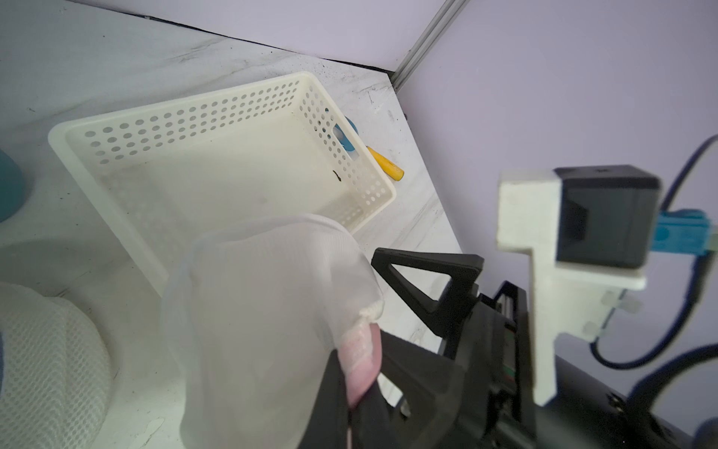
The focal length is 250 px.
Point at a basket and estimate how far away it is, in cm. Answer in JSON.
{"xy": [183, 167], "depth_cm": 34.9}
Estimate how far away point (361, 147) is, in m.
0.43
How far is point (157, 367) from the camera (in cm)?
27.2
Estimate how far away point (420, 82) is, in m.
0.69
